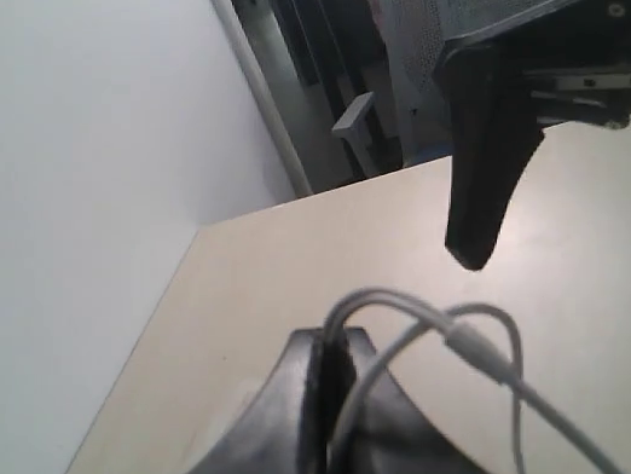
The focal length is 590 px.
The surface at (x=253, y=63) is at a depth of one hundred thirty-one centimetres.
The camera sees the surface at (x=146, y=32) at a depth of ninety-two centimetres.
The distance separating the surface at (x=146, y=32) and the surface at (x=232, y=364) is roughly fifty-six centimetres.
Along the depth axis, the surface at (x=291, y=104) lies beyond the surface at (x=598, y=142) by two hundred seventy-one centimetres.
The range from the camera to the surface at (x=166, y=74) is ninety-six centimetres.
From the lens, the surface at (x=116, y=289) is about seventy-four centimetres away.
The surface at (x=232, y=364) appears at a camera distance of sixty-five centimetres.
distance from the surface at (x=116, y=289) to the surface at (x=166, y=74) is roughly forty centimetres
